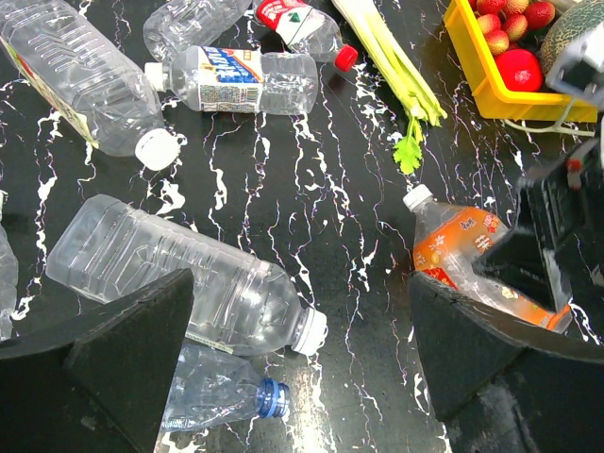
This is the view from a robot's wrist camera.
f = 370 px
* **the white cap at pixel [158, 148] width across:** 4 cm
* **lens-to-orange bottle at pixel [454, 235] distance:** 37 cm
